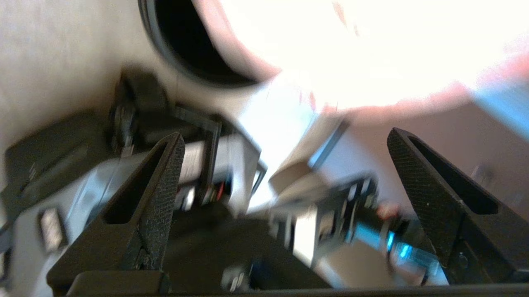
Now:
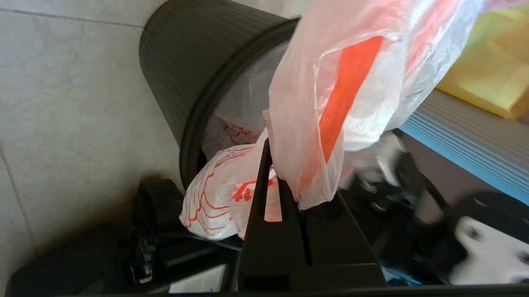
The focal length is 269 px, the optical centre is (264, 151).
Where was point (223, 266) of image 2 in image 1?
[202, 142]
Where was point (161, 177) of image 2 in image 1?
[142, 70]
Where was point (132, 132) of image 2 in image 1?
[106, 10]
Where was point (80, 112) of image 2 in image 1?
out of view
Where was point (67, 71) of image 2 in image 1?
out of view
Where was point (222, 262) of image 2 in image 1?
[200, 139]
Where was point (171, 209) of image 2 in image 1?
[151, 92]
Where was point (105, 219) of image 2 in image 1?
[89, 108]
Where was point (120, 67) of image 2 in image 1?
out of view
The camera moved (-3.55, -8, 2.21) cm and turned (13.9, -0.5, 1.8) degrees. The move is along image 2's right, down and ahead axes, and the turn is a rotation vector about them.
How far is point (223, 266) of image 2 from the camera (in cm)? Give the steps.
Match in image 1: (202, 142)
Lens distortion: small
Without the rotation = (202, 142) rotated by (-13.9, 0.5, -1.8) degrees = (204, 210)
Parallax in y = 210 - 266 = -56 px
Pixels from centre = 210 - 151 = 59 px
Depth = (focal length * move down - pixels from centre * move ahead) / parallax = (269 * (-8) - 59 * 2.21) / (-56) = (-2152 - 130.39) / (-56) = -2282.39 / (-56) = 40.8 cm
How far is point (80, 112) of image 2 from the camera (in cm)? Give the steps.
Match in image 1: out of view, so can't triangulate
Estimated depth ~ 40.5 cm
